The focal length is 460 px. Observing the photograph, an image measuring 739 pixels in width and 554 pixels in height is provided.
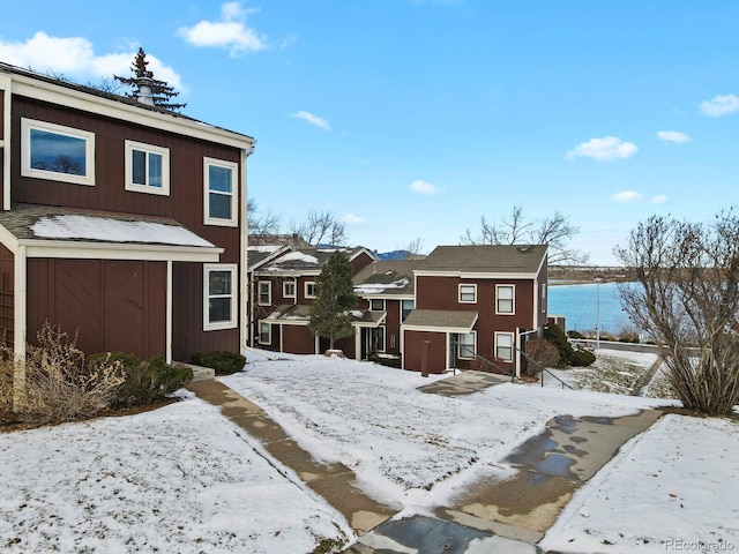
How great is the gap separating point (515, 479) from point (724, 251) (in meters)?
7.48

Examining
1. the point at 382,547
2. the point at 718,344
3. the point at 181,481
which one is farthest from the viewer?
the point at 718,344

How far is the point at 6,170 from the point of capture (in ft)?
28.7

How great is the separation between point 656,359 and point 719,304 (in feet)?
80.6

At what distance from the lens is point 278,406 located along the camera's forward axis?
8.32m

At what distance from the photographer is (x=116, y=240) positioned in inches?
341

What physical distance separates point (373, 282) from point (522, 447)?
921 inches

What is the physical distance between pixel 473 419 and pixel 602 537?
4243 mm

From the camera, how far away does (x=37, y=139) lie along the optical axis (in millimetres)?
9508

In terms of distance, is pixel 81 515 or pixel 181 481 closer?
pixel 81 515

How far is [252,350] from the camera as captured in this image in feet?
55.3

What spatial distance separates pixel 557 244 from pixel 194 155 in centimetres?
4297

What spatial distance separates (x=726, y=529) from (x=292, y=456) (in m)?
4.82

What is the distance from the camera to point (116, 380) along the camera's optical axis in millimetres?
7176

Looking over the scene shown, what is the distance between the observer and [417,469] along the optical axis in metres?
5.97

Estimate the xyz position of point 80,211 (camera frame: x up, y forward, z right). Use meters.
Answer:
(1.42, 10.01, -6.30)

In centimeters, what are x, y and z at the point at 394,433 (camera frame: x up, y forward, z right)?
(-251, 738, 40)

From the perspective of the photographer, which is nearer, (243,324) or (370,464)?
(370,464)

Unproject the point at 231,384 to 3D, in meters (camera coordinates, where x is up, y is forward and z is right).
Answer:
(-2.31, 9.85, -2.96)

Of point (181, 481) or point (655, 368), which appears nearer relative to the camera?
point (181, 481)

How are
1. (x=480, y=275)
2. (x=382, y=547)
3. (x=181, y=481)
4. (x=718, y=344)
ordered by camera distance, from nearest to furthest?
1. (x=382, y=547)
2. (x=181, y=481)
3. (x=718, y=344)
4. (x=480, y=275)

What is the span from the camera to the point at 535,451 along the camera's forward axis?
7.13 meters

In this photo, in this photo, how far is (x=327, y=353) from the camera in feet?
73.7
